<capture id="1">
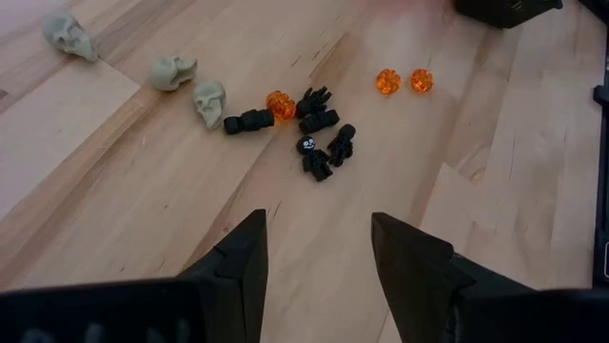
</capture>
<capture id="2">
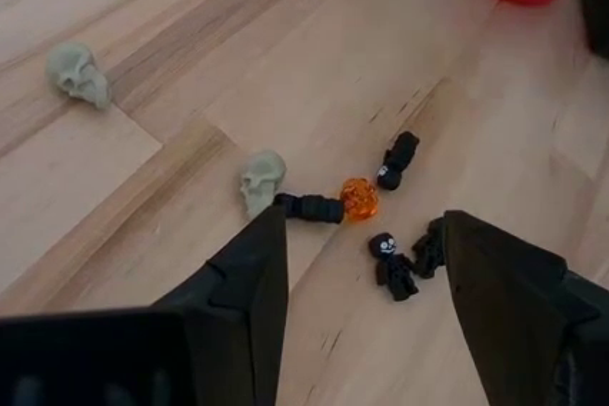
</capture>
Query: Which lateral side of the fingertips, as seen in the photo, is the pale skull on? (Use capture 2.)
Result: left
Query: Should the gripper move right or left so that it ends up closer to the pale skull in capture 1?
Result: left
